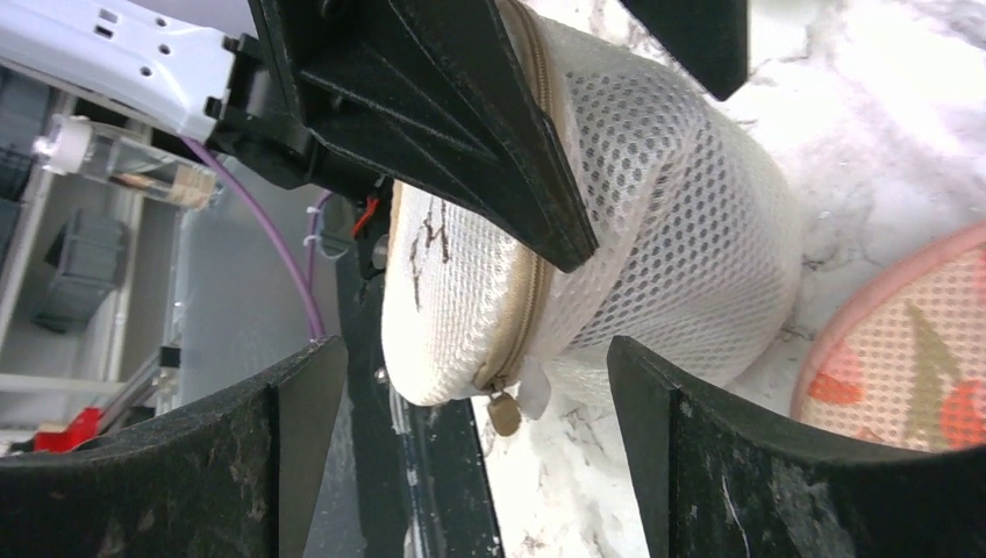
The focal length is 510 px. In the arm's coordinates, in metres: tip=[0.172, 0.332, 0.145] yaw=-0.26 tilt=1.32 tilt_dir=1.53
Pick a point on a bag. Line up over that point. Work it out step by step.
Bag: pixel (498, 320)
Where the gripper would land: (482, 346)
Gap right in the picture ≈ 0.009 m
Gap up in the picture ≈ 0.005 m
Picture right, in the arm's axes = (cos(yaw), sin(yaw)) = (cos(-0.26), sin(-0.26)) = (0.966, -0.257)
Picture up, in the arm's axes = (-sin(yaw), cos(yaw)) = (0.257, 0.966)
Move = gap right · picture right + gap up · picture up = 0.009 · (0.966, -0.257) + 0.005 · (0.257, 0.966) = (0.010, 0.003) m
New position = tip + move = (0.172, 0.332) + (0.010, 0.003) = (0.182, 0.335) m
Length of the move = √(0.010² + 0.003²) = 0.010 m
Lined up to begin with (within 0.02 m)? 0.010 < 0.02, so yes
